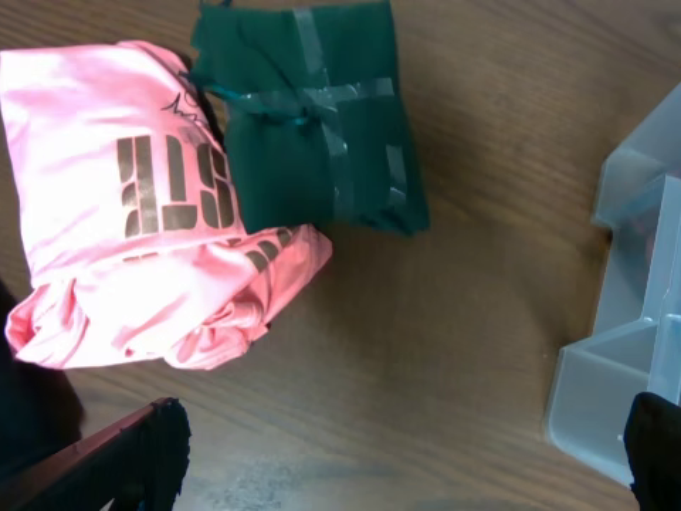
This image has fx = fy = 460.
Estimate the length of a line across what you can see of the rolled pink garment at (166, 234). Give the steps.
True size ≈ 20.7 cm
Edge pixels: (161, 49), (170, 364)
Apparent size = √((170 - 161)² + (364 - 49)²) = 315 px
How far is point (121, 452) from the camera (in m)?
0.07
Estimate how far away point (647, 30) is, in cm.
41.8
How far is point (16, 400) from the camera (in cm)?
25.7
